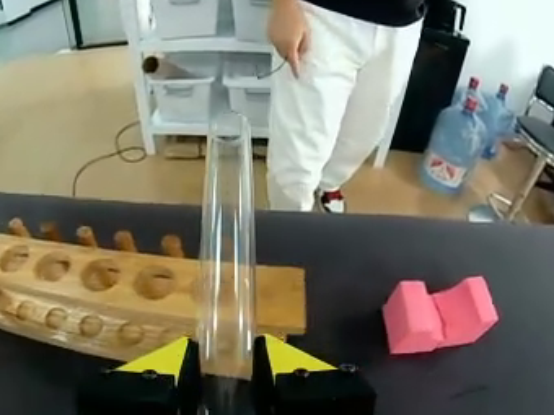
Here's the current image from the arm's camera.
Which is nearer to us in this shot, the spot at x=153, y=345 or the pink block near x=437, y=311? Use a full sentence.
Between the spot at x=153, y=345 and the pink block near x=437, y=311, the one closer to the camera is the spot at x=153, y=345.
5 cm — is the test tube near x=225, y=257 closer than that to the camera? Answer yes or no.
no
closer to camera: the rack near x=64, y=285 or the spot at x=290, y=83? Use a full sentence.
For the rack near x=64, y=285 versus the spot at x=290, y=83, closer to the camera is the rack near x=64, y=285.
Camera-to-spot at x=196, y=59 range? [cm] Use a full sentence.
From the viewpoint of this photo, the spot at x=196, y=59 is 149.4 cm away.
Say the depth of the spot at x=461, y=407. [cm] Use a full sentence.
Along the camera's viewing axis, the spot at x=461, y=407 is 19.9 cm out.
